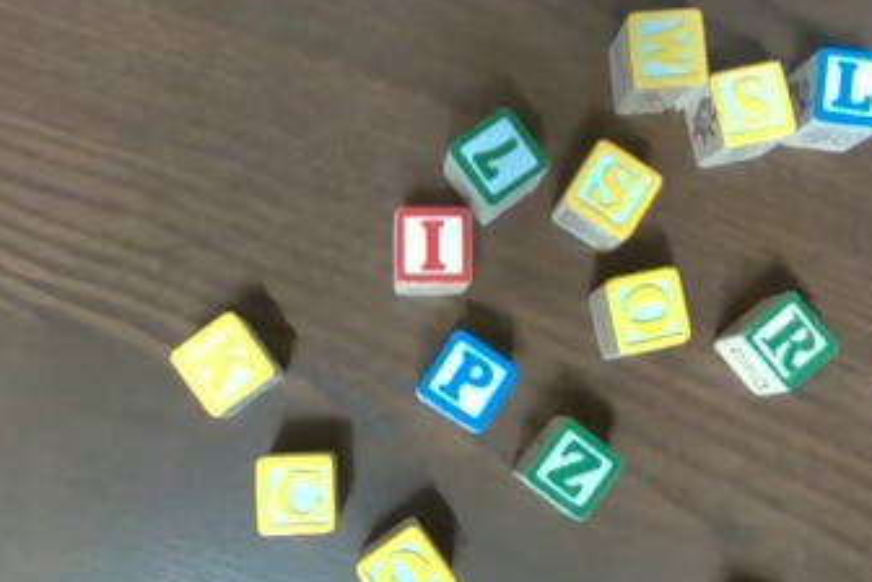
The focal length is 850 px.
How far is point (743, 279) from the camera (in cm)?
36.3
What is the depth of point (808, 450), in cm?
36.4
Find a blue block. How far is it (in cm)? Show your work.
Pixel: (468, 385)
Endpoints: (446, 417), (490, 349)
Apparent size = √((490 − 446)² + (417 − 349)²) = 81 px
True size ≈ 3.1 cm
Depth = focal length × true size ÷ apparent size = 850 × 3.1 ÷ 81 = 32.5 cm
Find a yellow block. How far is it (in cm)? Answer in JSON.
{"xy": [403, 570], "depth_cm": 32.7}
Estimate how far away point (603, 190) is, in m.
0.33
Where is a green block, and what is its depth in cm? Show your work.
Pixel: (572, 466)
Endpoints: (537, 443), (604, 492)
Apparent size = √((604 − 537)² + (492 − 443)²) = 83 px
True size ≈ 3.3 cm
Depth = focal length × true size ÷ apparent size = 850 × 3.3 ÷ 83 = 33.8 cm
